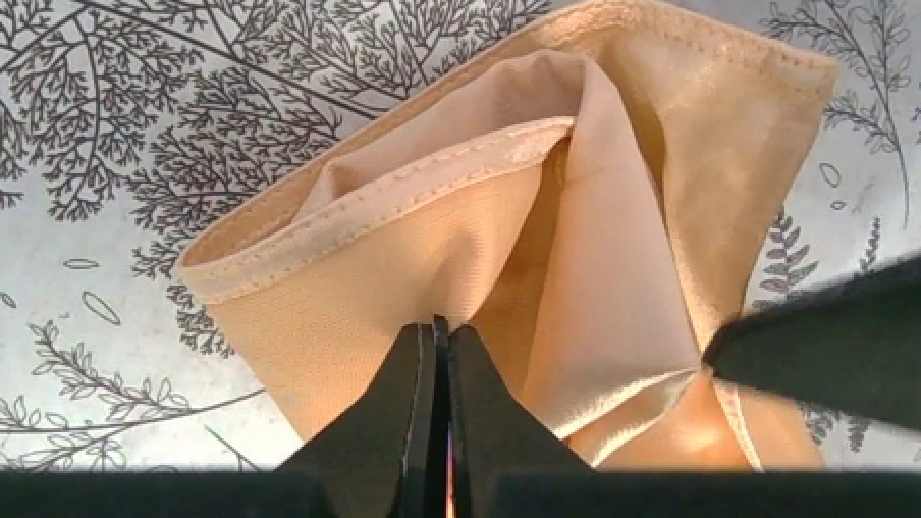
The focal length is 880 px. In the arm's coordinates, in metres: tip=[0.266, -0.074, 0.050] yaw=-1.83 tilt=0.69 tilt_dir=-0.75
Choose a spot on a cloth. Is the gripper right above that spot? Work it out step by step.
Cloth: pixel (551, 202)
Where the gripper would land: (375, 263)
Gap right in the picture ≈ 0.024 m
Gap up in the picture ≈ 0.018 m
Picture right, in the arm's axes = (cos(yaw), sin(yaw)) = (cos(-1.83), sin(-1.83)) = (-0.256, -0.967)
Picture up, in the arm's axes = (-sin(yaw), cos(yaw)) = (0.967, -0.256)
Move = gap right × picture right + gap up × picture up = 0.024 × (-0.256, -0.967) + 0.018 × (0.967, -0.256) = (0.011, -0.028) m
Target = tip + move = (0.266, -0.074) + (0.011, -0.028) = (0.277, -0.102) m
Distance to move = √(0.011² + (-0.028)²) = 0.030 m
Lined up (within 0.02 m)? 0.030 ≥ 0.02, so no
